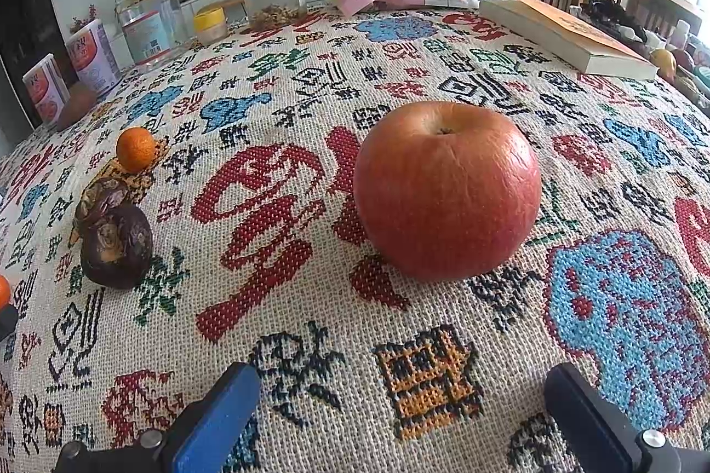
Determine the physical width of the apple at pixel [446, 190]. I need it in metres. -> 0.061 metres
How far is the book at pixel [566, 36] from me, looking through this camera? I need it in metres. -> 0.250 metres
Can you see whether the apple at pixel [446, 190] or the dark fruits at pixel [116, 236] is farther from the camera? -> The dark fruits
